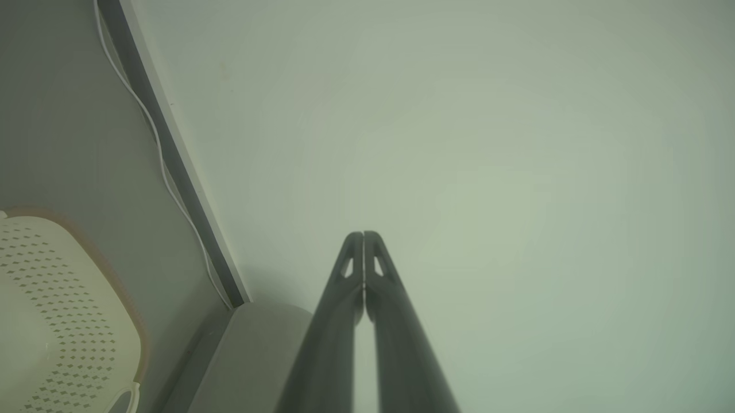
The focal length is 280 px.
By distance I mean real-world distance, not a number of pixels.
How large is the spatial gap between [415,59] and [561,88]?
12.06 inches

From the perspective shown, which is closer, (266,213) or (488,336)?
(266,213)

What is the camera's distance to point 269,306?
894 millimetres

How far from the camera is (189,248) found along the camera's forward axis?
0.735 m

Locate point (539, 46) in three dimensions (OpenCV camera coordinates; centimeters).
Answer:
(32.6, -33.1, 51.6)

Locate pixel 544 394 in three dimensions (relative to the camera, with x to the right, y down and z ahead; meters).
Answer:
(0.686, 0.689, 1.057)

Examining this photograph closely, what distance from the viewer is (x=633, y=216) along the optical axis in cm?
68.9

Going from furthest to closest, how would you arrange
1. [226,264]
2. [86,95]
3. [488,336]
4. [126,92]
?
1. [488,336]
2. [226,264]
3. [126,92]
4. [86,95]

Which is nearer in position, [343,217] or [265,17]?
[265,17]

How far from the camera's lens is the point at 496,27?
502 millimetres

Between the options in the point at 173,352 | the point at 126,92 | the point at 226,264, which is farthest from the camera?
the point at 226,264

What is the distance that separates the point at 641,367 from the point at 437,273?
0.892 m

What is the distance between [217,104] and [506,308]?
37.81 inches

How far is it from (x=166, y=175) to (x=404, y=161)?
0.568 m

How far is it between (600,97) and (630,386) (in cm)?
112.8

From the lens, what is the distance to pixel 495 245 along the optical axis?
752 millimetres

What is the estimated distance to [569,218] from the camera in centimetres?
70.6

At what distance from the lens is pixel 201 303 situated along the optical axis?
2.495ft

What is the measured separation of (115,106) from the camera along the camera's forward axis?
533mm

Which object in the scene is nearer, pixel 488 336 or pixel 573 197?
pixel 573 197

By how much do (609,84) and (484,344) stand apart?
0.811 metres

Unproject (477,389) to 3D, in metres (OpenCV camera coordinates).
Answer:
(0.412, 0.651, 1.039)

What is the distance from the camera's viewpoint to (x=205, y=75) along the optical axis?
553 mm
